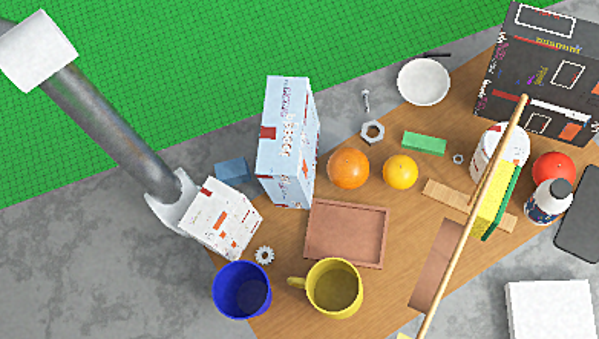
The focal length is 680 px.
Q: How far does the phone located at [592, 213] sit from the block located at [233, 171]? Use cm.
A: The 3D distance between the block located at [233, 171] and the phone located at [592, 213] comes to 60.0 centimetres.
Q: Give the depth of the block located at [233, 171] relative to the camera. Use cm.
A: In this image, the depth of the block located at [233, 171] is roughly 116.8 centimetres.
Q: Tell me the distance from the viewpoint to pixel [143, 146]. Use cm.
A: The camera sees pixel [143, 146] at a depth of 95.4 centimetres.
